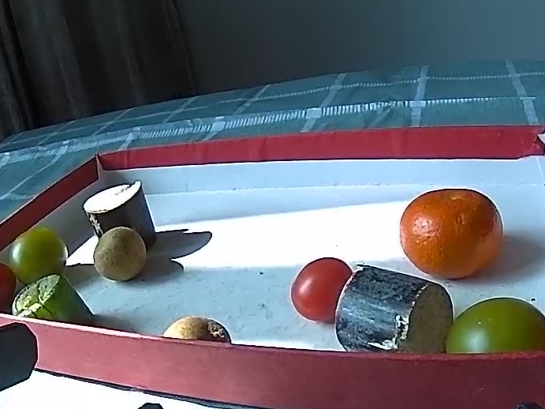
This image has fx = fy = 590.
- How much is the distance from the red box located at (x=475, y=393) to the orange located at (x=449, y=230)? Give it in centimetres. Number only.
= 9.1
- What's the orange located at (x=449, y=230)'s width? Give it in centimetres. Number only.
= 4.5
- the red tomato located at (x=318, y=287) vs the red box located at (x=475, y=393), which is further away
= red tomato
